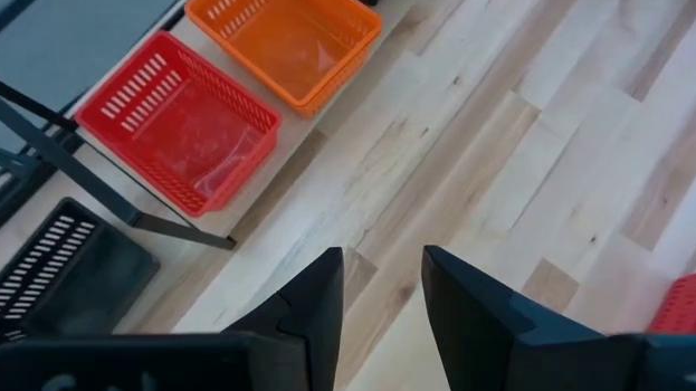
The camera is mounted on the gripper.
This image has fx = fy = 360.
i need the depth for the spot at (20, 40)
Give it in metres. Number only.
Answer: 1.437
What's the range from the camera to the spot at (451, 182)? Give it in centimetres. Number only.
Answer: 40.6
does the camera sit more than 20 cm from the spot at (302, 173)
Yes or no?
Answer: yes
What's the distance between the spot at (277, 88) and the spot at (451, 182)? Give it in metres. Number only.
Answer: 0.216
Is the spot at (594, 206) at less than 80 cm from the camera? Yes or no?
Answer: yes
